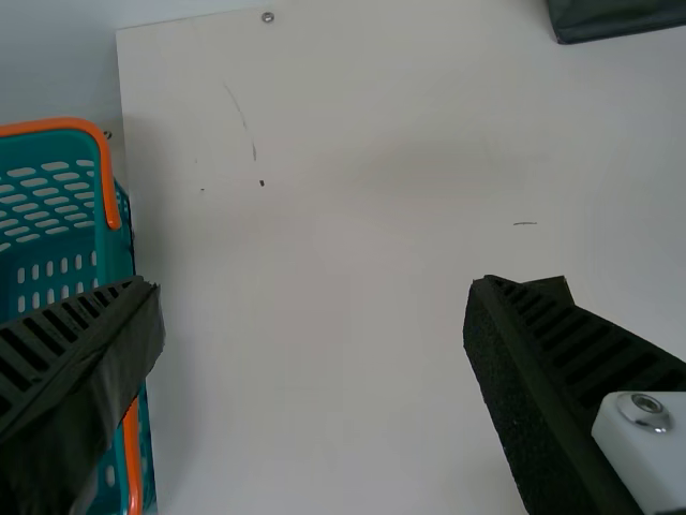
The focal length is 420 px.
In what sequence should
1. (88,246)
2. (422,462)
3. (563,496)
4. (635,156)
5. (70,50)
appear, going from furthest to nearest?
(88,246) > (70,50) > (635,156) > (422,462) > (563,496)

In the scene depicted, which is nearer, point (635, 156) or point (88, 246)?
point (635, 156)

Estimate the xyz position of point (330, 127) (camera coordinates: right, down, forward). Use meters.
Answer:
(-0.013, -0.126, 0.428)

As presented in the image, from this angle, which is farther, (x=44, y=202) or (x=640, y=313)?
(x=44, y=202)

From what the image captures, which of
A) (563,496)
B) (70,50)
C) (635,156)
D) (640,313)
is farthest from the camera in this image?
(70,50)

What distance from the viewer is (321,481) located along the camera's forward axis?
32.9 centimetres

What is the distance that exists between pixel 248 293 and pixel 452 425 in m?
0.207

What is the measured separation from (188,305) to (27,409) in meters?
0.317

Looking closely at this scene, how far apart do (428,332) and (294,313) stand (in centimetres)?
11.9

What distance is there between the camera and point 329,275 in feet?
1.249

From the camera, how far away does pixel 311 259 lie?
0.385 meters

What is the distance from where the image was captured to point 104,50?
1.560 ft

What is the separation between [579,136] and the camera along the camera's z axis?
43.0cm

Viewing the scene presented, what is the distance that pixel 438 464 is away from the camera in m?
0.334

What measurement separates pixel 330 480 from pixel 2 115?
1.902 feet

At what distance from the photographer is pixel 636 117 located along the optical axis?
1.436 feet

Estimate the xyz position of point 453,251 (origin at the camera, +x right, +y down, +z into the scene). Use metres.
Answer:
(0.103, 0.001, 0.390)

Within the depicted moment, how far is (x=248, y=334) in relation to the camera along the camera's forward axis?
36.3 centimetres

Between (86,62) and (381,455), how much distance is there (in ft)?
1.734

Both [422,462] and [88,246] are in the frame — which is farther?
[88,246]

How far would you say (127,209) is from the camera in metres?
0.388

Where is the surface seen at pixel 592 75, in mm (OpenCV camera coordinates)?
(273, -192, 453)

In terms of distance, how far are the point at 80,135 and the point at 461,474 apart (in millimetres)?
431
